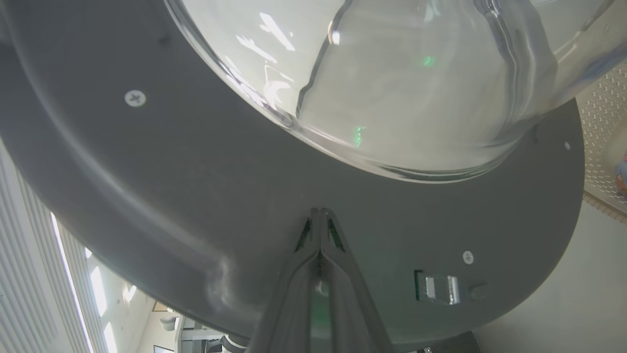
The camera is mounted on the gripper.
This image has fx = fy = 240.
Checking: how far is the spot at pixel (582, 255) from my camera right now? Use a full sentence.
The distance between the lens and the spot at pixel (582, 255) is 35.3 centimetres.
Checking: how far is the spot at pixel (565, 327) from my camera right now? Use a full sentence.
The distance between the lens and the spot at pixel (565, 327) is 35.2 centimetres.
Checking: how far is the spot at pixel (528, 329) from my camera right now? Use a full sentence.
The distance between the lens and the spot at pixel (528, 329) is 39.6 centimetres.
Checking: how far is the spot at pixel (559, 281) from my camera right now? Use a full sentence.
The distance between the lens and the spot at pixel (559, 281) is 37.2 centimetres.
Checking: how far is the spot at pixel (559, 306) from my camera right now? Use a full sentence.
The distance between the lens and the spot at pixel (559, 306) is 36.5 centimetres.
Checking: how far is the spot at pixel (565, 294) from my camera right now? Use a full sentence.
The distance between the lens and the spot at pixel (565, 294) is 36.2 centimetres.
